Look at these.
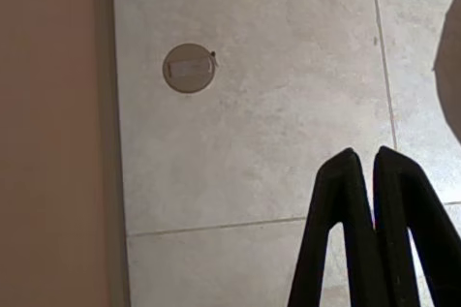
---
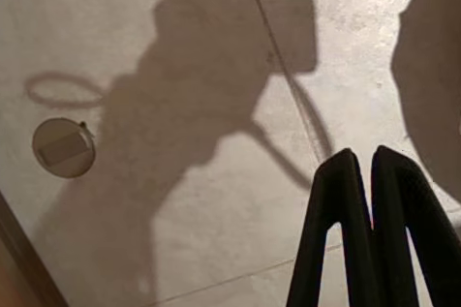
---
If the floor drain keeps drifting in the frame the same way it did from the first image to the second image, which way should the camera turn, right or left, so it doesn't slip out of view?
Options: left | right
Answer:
left
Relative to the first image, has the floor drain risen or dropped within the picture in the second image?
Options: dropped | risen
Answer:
dropped
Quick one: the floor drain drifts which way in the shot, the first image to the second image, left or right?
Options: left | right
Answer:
left
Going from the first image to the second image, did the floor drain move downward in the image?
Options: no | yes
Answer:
yes
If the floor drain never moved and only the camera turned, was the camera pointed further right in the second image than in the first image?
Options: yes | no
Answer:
yes
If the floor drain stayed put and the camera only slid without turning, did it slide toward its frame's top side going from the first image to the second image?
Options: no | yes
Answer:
yes
